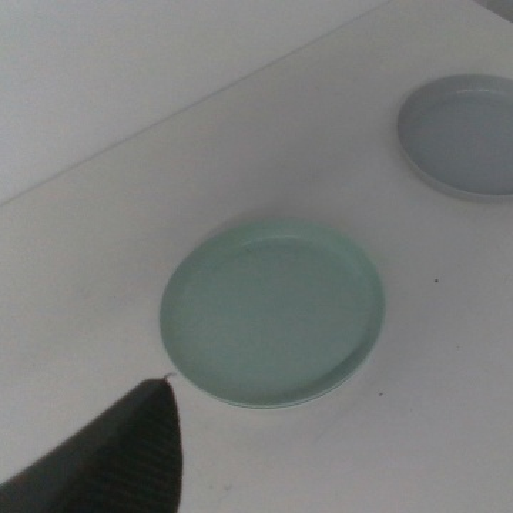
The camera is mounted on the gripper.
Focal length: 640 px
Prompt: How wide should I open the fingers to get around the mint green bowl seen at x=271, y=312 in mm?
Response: 190 millimetres.

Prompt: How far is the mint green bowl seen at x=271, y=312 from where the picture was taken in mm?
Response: 570 millimetres.

